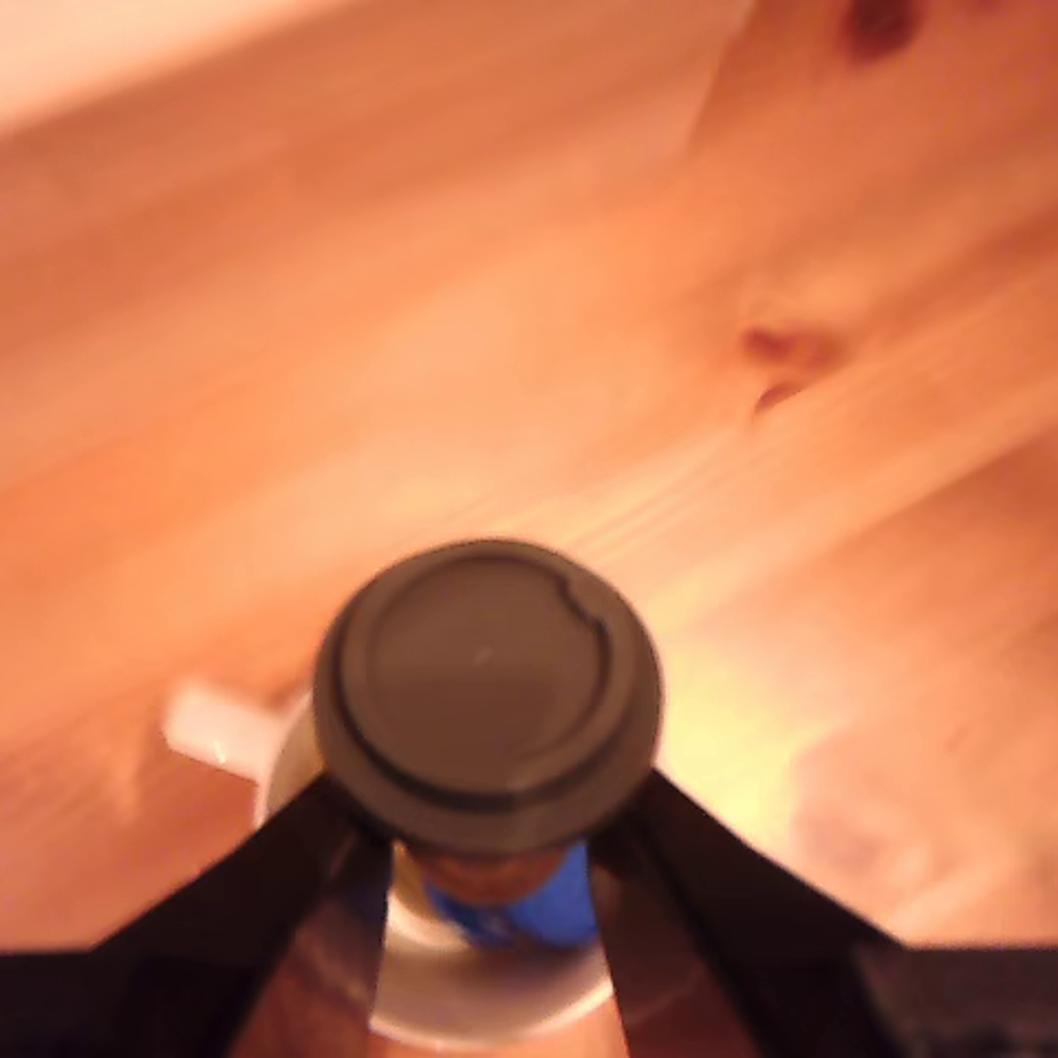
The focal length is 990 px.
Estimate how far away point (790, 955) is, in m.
0.07
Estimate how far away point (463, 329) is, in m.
0.32
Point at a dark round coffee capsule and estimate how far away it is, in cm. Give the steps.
Position in the image: (488, 684)
Endpoints: (316, 698), (660, 698)
Size in the image = 660 − 316 = 344 px
Actual size ≈ 3.1 cm
Depth = focal length × actual size / size in the image = 990 × 3.1 / 344 = 8.9 cm
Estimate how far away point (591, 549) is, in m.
0.29
